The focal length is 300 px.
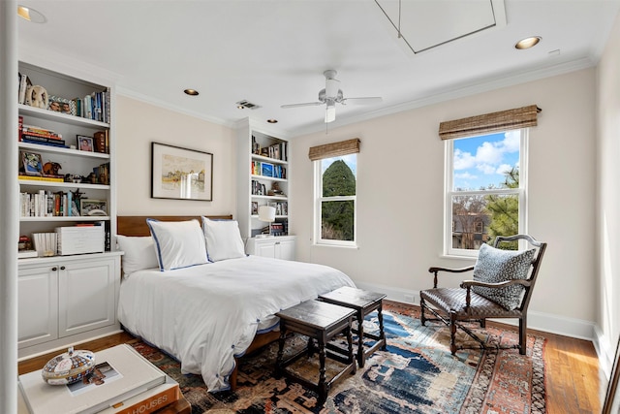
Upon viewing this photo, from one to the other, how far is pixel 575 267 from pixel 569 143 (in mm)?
1190

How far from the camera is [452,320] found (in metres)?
2.50

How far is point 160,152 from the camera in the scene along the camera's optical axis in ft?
12.3

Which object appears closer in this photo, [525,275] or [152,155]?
[525,275]

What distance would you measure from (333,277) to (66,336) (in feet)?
8.23

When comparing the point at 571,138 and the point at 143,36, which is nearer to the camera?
the point at 143,36

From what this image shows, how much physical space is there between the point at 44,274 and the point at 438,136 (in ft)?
14.0

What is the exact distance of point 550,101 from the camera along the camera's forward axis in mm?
2980

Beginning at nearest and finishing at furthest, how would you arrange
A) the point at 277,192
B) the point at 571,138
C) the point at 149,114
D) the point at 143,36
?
the point at 143,36 → the point at 571,138 → the point at 149,114 → the point at 277,192

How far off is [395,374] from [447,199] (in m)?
2.21

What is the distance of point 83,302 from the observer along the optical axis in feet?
9.21

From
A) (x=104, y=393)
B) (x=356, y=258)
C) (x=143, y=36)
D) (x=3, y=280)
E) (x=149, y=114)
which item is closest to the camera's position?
(x=3, y=280)

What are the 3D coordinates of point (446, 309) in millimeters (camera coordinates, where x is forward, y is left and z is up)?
(2580, -1176, -887)

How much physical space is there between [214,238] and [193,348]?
167 cm

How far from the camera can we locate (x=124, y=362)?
1.22 meters

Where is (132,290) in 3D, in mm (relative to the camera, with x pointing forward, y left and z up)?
(2883, 1716, -804)

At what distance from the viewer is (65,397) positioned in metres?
1.02

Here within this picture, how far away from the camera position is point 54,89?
9.69ft

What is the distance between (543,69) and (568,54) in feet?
0.80

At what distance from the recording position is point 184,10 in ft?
7.00

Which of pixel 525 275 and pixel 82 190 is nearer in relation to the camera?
pixel 525 275

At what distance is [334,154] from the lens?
4.61 m

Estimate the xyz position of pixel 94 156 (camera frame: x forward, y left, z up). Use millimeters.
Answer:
(2994, 2161, 505)
